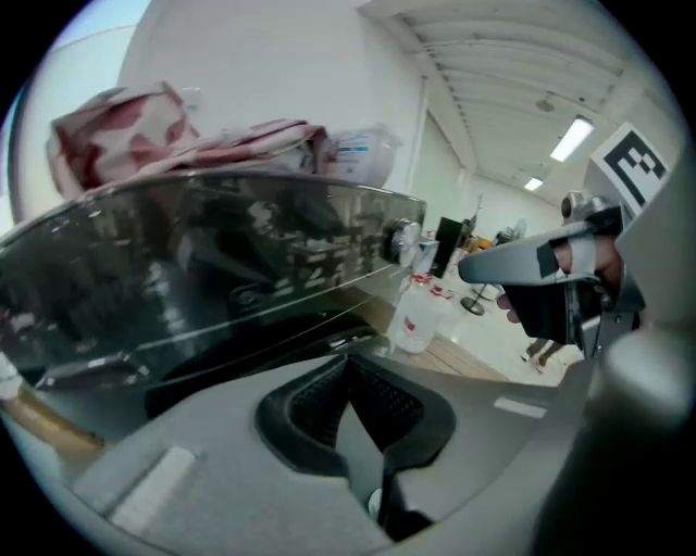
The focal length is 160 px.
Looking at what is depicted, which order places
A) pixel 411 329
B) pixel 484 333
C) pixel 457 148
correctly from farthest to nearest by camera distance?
pixel 457 148, pixel 484 333, pixel 411 329

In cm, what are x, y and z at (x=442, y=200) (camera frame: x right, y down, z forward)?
(210.4, -168.6, 320.1)

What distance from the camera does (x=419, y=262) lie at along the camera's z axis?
1.43m

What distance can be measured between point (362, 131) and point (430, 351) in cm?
133.9

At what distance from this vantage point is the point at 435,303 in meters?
0.88

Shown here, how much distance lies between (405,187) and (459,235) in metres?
1.36

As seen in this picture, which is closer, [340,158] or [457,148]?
[340,158]

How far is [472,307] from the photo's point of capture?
6.686 feet

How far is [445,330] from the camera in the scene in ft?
5.17

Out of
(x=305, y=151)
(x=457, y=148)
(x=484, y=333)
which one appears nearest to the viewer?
(x=305, y=151)

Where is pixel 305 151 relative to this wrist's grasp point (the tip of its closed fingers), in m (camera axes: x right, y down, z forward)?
(-0.072, -0.241, 0.100)

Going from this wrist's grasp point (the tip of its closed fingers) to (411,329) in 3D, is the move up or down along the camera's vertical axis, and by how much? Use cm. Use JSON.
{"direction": "down", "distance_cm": 30.1}

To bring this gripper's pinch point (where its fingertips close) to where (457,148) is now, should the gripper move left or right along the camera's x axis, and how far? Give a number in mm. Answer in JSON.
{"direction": "right", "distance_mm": 2223}

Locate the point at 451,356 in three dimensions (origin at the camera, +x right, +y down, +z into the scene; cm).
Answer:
(82.6, 64.4, 110.5)

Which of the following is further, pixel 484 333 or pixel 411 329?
pixel 484 333

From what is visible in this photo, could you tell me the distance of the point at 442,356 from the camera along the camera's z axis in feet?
3.52

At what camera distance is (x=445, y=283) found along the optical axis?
260.4cm

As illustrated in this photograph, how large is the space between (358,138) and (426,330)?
1.09 meters

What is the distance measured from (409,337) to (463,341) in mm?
963

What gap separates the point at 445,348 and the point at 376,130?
150.0 centimetres

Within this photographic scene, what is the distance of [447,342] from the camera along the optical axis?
127.3 centimetres

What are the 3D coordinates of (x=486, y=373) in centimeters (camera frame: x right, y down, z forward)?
(118.5, 83.2, 103.7)

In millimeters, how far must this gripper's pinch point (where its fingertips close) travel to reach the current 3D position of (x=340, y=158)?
256

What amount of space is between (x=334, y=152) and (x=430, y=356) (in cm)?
129.6

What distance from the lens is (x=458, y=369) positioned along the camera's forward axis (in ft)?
3.24

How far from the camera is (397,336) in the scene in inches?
43.94
